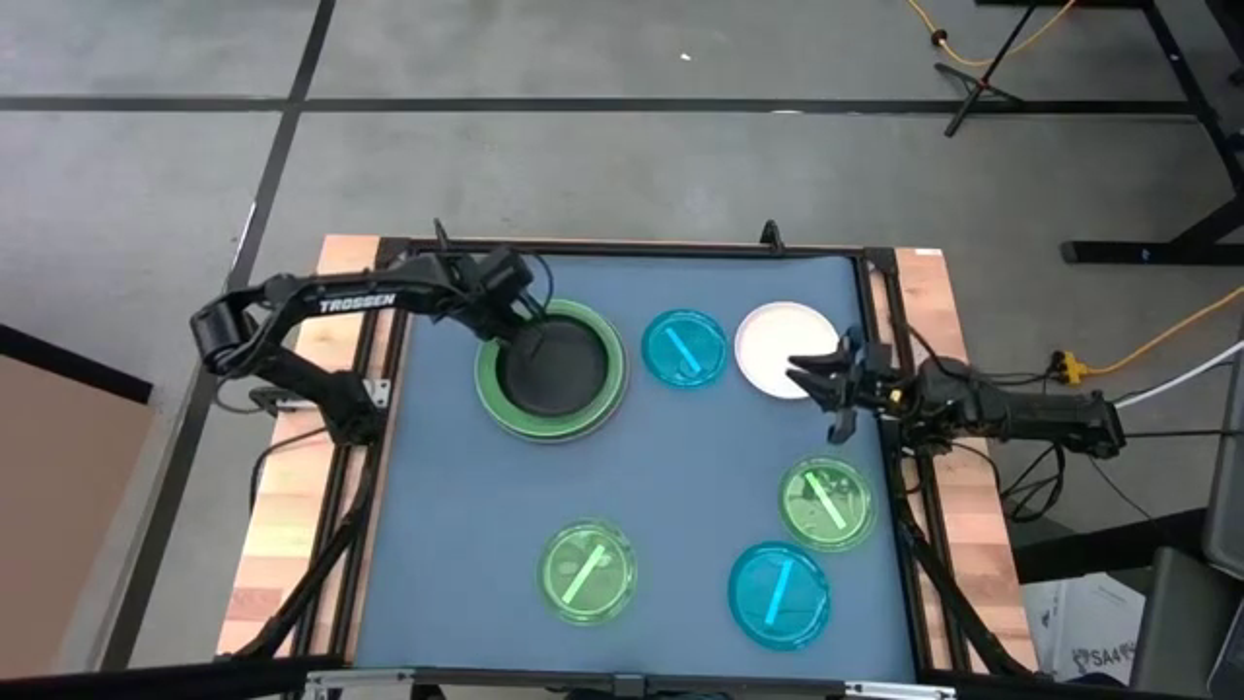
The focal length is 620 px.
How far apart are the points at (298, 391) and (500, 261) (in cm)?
32.3
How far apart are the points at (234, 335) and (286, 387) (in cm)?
14.2
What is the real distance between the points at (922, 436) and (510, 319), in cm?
64.9
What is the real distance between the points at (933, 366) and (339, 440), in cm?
85.9
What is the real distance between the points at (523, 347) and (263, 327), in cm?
36.1
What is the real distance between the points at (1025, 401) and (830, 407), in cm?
27.3
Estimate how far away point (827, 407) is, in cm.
86.8
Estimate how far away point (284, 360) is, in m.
0.782
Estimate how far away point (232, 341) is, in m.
0.680
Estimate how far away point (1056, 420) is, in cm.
86.3
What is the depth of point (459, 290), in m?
0.812
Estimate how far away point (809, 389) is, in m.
0.884
